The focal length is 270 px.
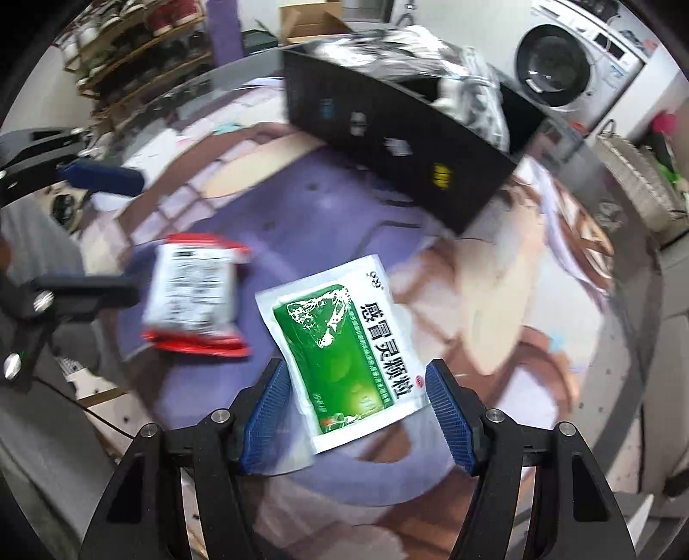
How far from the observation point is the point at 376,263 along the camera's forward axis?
0.15 metres

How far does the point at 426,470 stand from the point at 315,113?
0.24m

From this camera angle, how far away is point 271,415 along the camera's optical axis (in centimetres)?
9.0

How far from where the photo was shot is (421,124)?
11.4 centimetres

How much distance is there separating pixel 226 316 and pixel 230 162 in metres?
0.13

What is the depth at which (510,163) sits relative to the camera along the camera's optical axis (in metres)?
0.10

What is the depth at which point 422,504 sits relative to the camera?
111 millimetres

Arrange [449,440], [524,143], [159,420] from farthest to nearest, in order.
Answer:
[524,143] > [159,420] > [449,440]

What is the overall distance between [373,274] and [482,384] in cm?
9.0

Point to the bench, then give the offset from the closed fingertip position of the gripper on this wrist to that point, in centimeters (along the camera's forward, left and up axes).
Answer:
(538, 366), offset (1.3, -11.9, -0.9)

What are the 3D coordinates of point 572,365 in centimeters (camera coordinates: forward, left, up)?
(14.5, -16.0, -5.0)

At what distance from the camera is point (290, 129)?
0.594 feet

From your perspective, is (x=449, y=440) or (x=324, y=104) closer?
(x=449, y=440)

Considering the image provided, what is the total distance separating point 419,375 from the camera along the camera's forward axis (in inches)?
5.23

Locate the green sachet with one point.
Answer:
(345, 345)

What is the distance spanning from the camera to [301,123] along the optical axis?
6.81 inches

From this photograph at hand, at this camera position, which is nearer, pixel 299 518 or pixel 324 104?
pixel 299 518

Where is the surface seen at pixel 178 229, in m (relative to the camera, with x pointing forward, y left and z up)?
(0.144, 0.122, 0.047)

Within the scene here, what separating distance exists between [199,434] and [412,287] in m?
0.13
